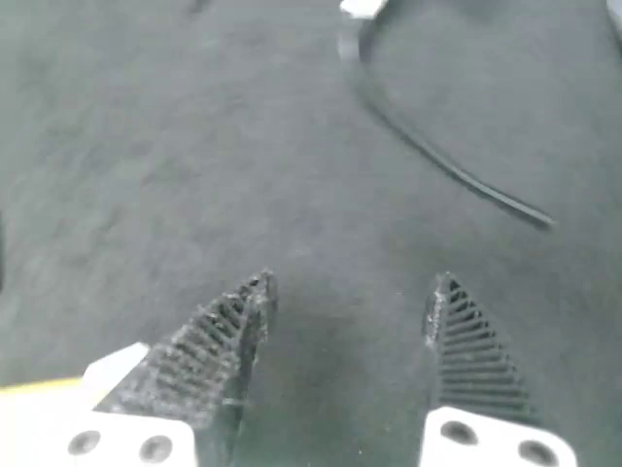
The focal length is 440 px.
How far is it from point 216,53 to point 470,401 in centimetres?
16.8

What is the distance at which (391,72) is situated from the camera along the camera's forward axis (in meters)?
0.192

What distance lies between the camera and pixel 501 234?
7.69 inches

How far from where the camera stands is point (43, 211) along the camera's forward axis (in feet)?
0.663

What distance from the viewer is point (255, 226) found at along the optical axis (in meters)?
0.200

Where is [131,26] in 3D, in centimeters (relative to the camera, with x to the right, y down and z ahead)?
(-7.5, -8.7, 19.3)

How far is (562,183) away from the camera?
0.192 meters

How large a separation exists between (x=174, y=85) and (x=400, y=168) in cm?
10.6

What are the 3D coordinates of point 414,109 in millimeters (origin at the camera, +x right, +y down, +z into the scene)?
(48, -51, 193)

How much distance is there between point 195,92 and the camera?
0.639 feet

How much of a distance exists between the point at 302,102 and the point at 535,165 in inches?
4.12

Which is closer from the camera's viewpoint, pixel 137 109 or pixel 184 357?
pixel 184 357

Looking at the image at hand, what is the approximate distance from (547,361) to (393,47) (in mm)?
155

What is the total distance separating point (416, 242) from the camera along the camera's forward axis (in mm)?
197

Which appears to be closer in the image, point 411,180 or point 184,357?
point 184,357

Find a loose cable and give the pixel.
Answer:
[437,166]

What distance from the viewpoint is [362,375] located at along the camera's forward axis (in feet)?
0.666
